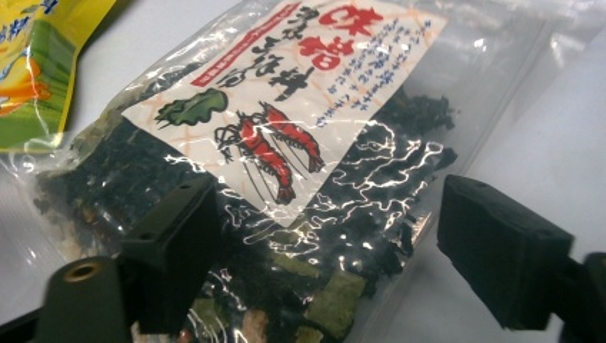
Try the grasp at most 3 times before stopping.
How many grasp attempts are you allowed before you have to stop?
I am allowed at most 3 attempts.
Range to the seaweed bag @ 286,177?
~10.9 cm.
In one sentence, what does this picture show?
It shows a clear bag of dark dried food with a shrimp-decorated label lying between two black gripper fingers, with part of a yellow and green package nearby.
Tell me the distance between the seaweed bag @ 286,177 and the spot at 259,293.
~3.9 cm.
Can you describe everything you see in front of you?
A clear plastic bag of dark, dried flakes that look like seaweed lies on a pale surface, with a label showing red shrimp, a green leaf and East Asian writing. Part of a shiny yellow and green package is visible in the upper left corner. Two dark gripper fingers reach in from the left and right at the bottom.
